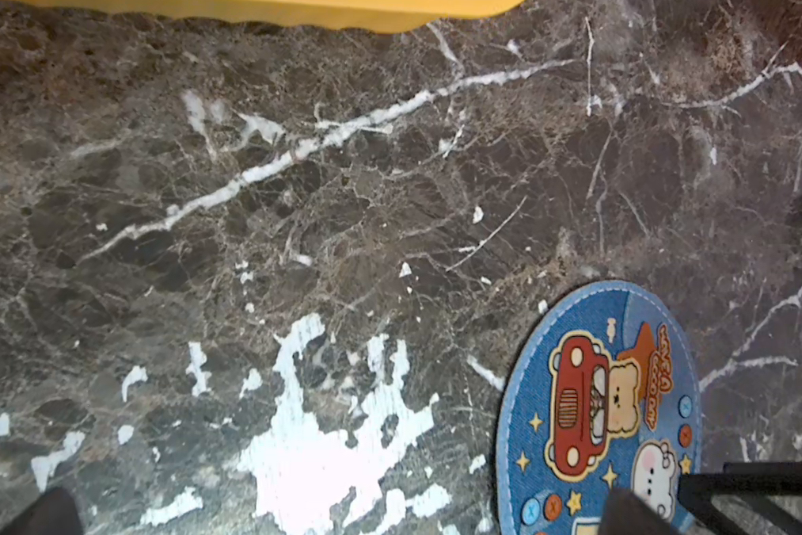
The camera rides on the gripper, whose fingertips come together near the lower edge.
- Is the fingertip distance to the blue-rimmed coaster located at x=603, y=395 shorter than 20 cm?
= No
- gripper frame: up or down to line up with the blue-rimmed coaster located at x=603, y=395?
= Down
